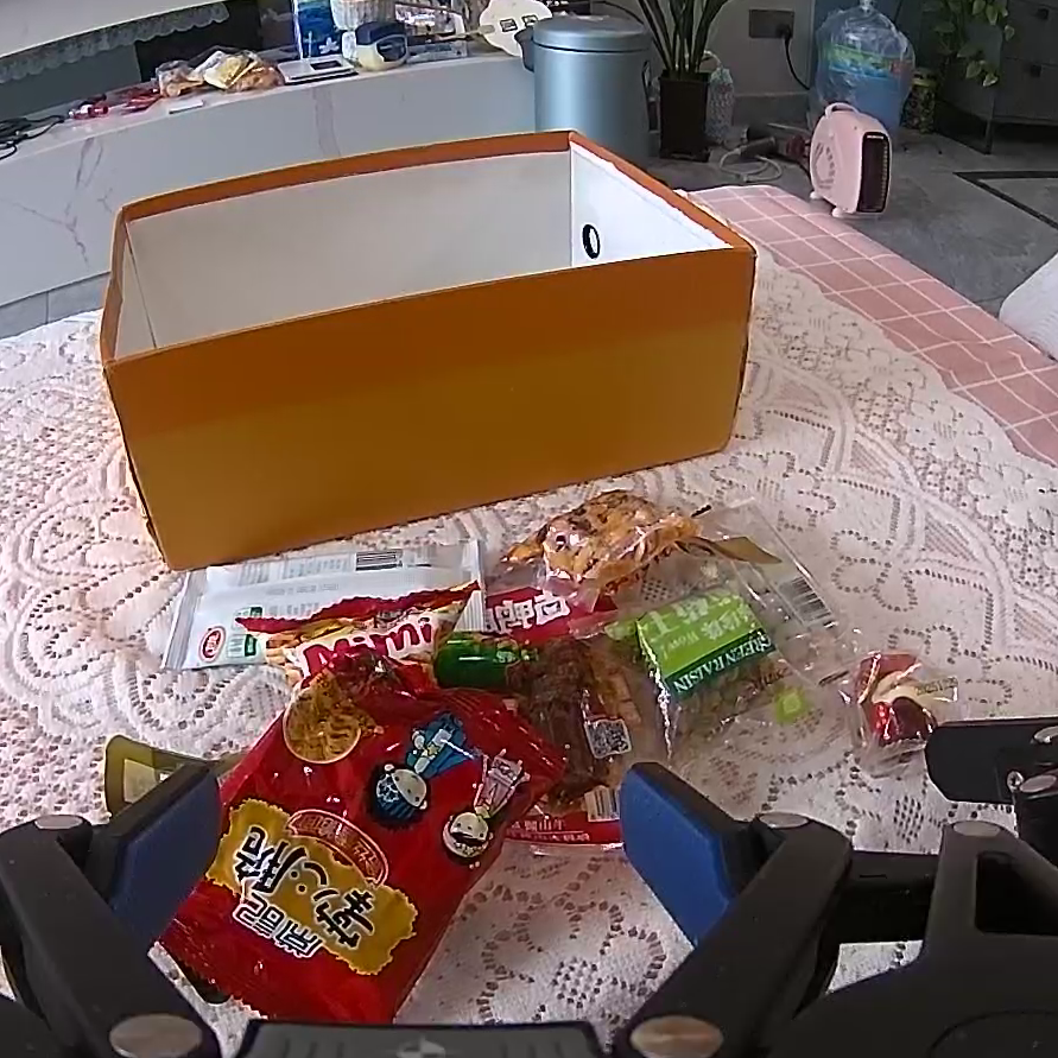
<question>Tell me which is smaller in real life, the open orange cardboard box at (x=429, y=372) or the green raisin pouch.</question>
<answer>the green raisin pouch</answer>
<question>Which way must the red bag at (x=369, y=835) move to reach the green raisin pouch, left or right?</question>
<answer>right</answer>
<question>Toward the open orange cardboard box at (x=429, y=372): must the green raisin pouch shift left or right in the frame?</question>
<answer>left</answer>
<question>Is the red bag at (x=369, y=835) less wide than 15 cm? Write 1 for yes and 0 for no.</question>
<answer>1</answer>
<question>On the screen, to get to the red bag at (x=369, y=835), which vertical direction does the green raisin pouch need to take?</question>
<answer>down</answer>
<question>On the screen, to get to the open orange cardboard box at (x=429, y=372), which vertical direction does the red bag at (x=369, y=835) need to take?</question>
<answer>up</answer>
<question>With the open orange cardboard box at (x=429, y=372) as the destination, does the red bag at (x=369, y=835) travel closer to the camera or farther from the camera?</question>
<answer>farther</answer>
